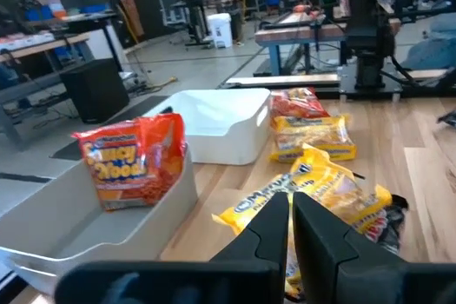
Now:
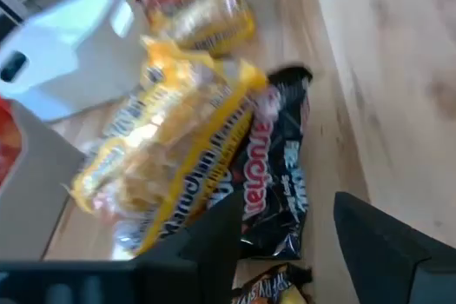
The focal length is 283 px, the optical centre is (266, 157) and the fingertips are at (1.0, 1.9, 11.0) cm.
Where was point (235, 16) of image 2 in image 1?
[345, 143]
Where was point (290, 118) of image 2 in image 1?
[393, 230]
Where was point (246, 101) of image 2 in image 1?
[379, 209]
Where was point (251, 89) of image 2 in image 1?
[385, 204]
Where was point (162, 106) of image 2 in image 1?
[317, 190]
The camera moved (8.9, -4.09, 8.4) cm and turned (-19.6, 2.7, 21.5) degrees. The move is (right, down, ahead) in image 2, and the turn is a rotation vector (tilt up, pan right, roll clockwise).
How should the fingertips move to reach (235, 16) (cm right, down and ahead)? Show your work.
In image 1: (345, 143)
Lens distortion: small
With the camera's turn undone = (345, 143) rotated by (19.6, -2.7, -21.5) degrees = (307, 14)
Shift in x = 307 - 235 = 72 px
Pixels from centre = 307 - 266 = 41 px
Depth = (focal length × move right - pixels from centre × move ahead) / shift = (283 × 8.9 - 41 × 8.4) / 72 = (2518.7 - 344.4) / 72 = 2174.3 / 72 = 30.2 cm
Right of the camera = (x - centre x) × depth / focal length = (235 - 266) × 30.2 / 283 = -3.3 cm
Down from the camera = (y - centre y) × depth / focal length = (16 - 157) × 30.2 / 283 = -15.0 cm
Offset = (right, down, depth) - fingertips = (-3.3, -15.0, 30.2) - (1.0, 1.9, 11.0) = (-4.3, -16.9, 19.2) cm
If I closed now, would that point be between the fingertips? no
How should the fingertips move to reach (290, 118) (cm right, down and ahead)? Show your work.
In image 1: (393, 230)
Lens distortion: small
With the camera's turn undone = (393, 230) rotated by (19.6, -2.7, -21.5) degrees = (377, 85)
Shift in x = 377 - 290 = 87 px
Pixels from centre = 377 - 266 = 111 px
Depth = (focal length × move right - pixels from centre × move ahead) / shift = (283 × 8.9 - 111 × 8.4) / 87 = (2518.7 - 932.4) / 87 = 1586.3 / 87 = 18.2 cm
Right of the camera = (x - centre x) × depth / focal length = (290 - 266) × 18.2 / 283 = 1.5 cm
Down from the camera = (y - centre y) × depth / focal length = (118 - 157) × 18.2 / 283 = -2.5 cm
Offset = (right, down, depth) - fingertips = (1.5, -2.5, 18.2) - (1.0, 1.9, 11.0) = (0.5, -4.4, 7.2) cm
If I closed now, would that point be between the fingertips? no
